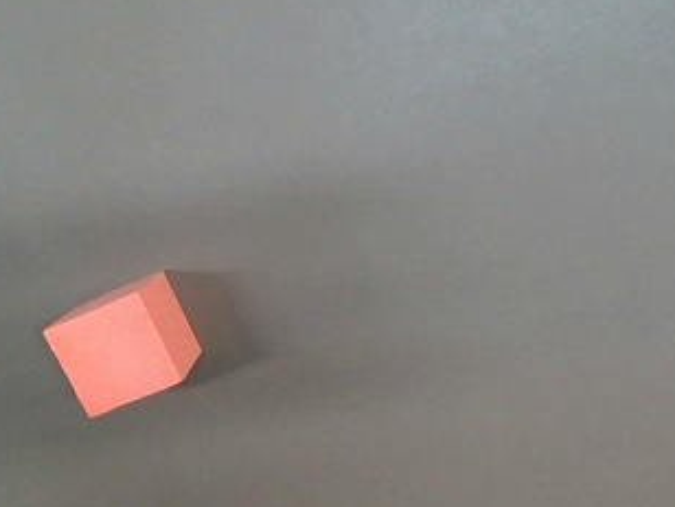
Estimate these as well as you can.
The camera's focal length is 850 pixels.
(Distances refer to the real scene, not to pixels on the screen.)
Prompt: I'm wondering how far the point at (415, 187) is from the point at (248, 345). No need to be exact. Reply in plain English.
Response: Estimated: 6 inches.

Prompt: So how far away from us is the point at (415, 187) in this picture? No need to be exact. Reply in plain English.
Response: The camera is 21 inches from the point at (415, 187).

Prompt: how far apart the point at (619, 99) and the point at (117, 82)
No need to be exact. Reply in plain English.
Response: 12 inches or so.

